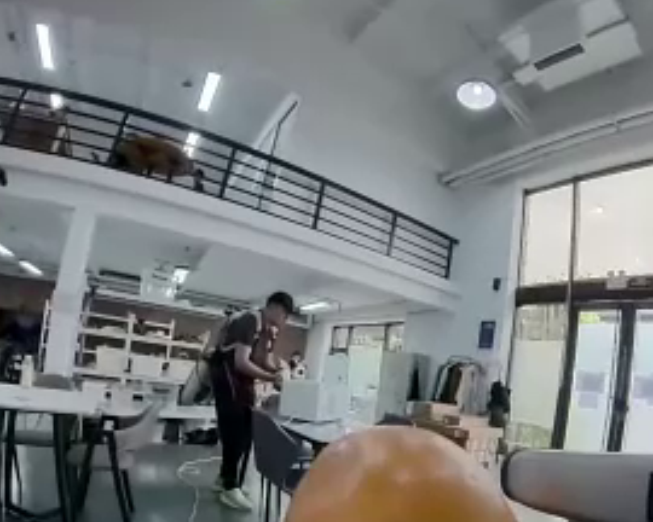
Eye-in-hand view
(1) Please identify which of the spot at column 649, row 271 and the spot at column 630, row 180 is nearest the camera.
Solution: The spot at column 649, row 271 is nearer the lens.
(2) what is distance between the spot at column 576, row 97 and the spot at column 501, row 332
Solution: About 3.54 meters, straight-line.
(3) Tell me which of the spot at column 501, row 332 and the spot at column 78, row 344 sits nearer to the lens.
Solution: Pretty sure it's the spot at column 78, row 344.
(4) how far away is the spot at column 576, row 97 from the camera in this shot
Solution: 4.44 meters.
(5) So how far is the spot at column 649, row 271 from the spot at column 564, row 414?
Solution: Estimated: 2.08 meters.
(6) Does the camera see the spot at column 533, row 312 at a greater distance than the spot at column 564, row 414? (yes/no)
Solution: Yes
